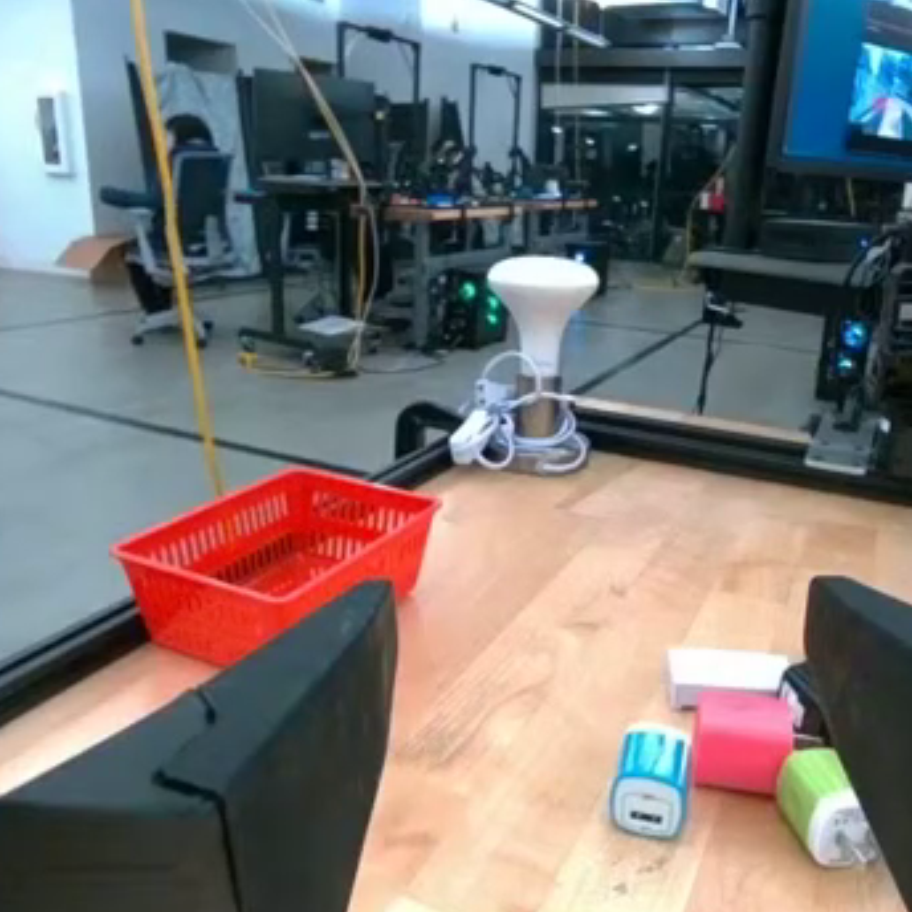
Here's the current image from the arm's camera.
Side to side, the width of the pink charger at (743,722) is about 1.6 inches.
